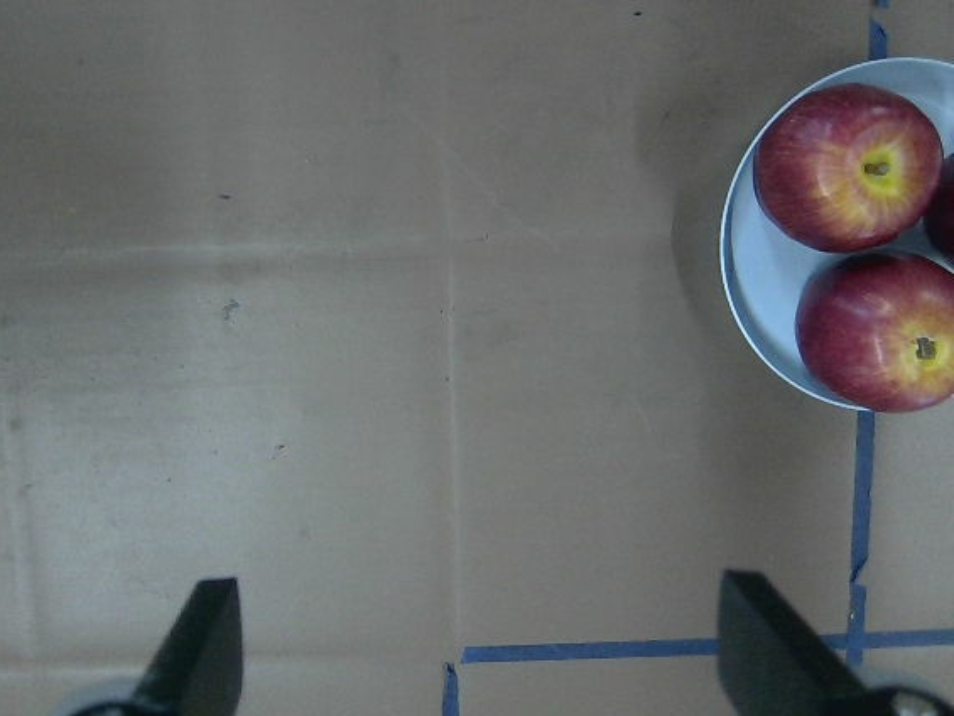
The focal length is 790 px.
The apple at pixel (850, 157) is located 29.0 cm from the end effector's fingertips.
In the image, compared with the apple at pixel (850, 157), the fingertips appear lower.
